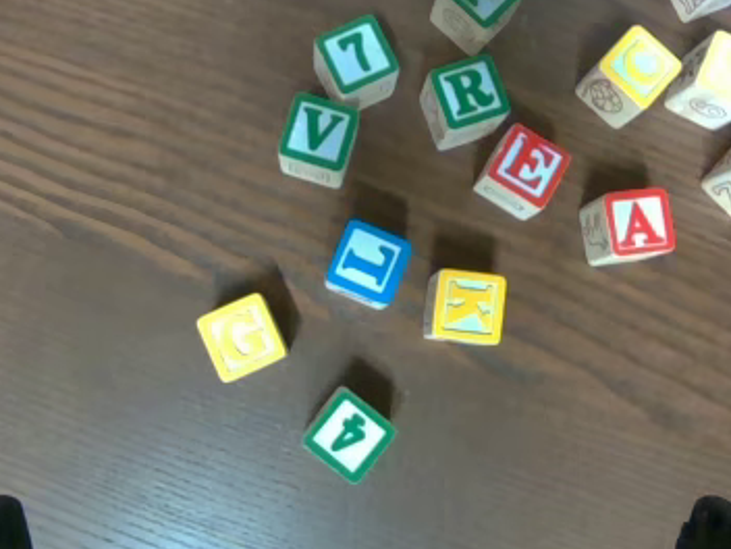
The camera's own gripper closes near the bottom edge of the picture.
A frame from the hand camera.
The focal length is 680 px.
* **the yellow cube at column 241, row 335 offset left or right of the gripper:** Left by 0.046 m.
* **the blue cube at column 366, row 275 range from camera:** 0.293 m.
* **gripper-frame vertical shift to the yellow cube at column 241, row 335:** Down by 0.069 m.
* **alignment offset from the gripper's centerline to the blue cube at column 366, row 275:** Right by 0.008 m / down by 0.048 m.
